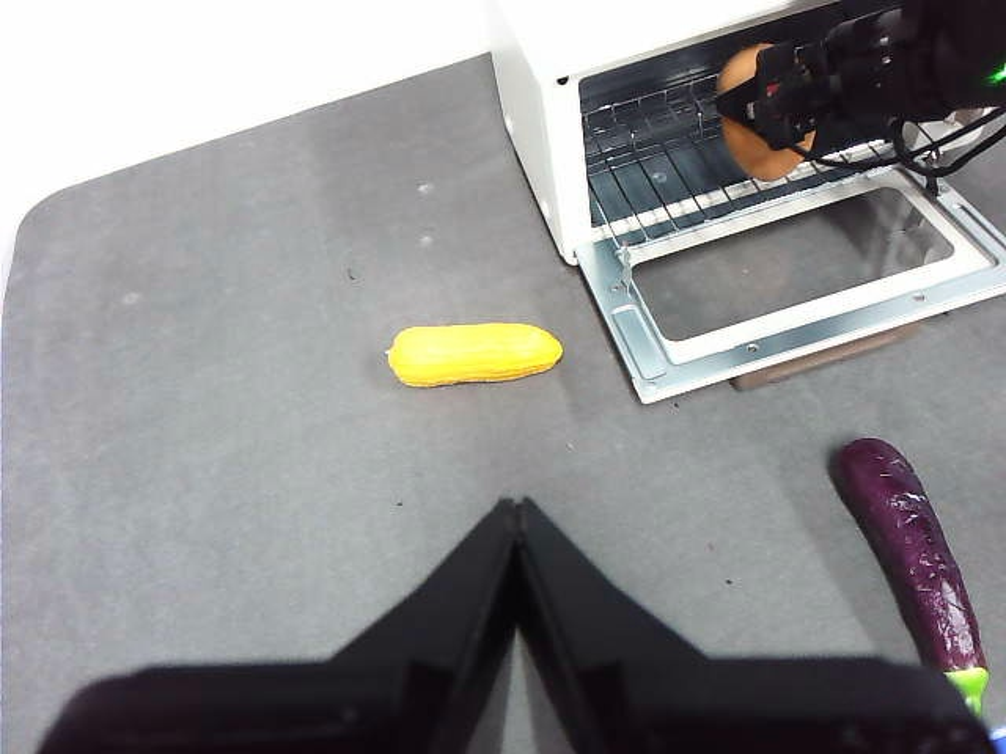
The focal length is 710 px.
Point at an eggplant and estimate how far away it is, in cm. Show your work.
Position in the image: (882, 490)
Opposite edges: (891, 589), (953, 558)
Apparent span = sqrt((953 - 891)**2 + (589 - 558)**2) = 69 px
Real span ~ 4.1 cm
Depth = focal length * real span / apparent span = 710 * 4.1 / 69 = 42.2 cm
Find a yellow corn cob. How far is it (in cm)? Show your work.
Position in the image: (494, 352)
Opposite edges: (389, 358), (561, 349)
Apparent span = sqrt((561 - 389)**2 + (358 - 349)**2) = 172 px
Real span ~ 13.5 cm
Depth = focal length * real span / apparent span = 710 * 13.5 / 172 = 55.7 cm
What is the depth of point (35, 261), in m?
0.748
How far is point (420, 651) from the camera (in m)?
0.080
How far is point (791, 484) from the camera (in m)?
0.486
